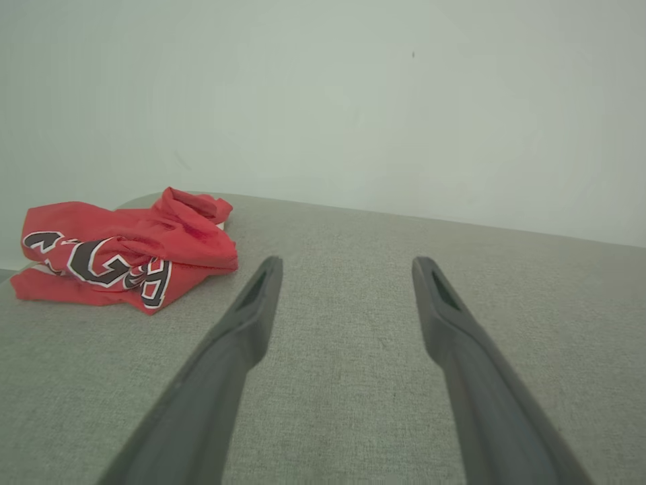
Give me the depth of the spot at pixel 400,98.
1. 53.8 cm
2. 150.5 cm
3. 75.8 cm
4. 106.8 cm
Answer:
1
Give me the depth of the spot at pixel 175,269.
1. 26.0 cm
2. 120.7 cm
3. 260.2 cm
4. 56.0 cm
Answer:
1
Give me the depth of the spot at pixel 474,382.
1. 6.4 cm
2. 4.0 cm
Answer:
1
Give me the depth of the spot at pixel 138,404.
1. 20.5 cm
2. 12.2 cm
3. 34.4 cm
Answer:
1
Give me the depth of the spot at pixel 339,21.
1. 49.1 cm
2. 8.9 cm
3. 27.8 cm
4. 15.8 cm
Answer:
1
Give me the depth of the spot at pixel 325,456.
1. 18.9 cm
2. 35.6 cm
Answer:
1
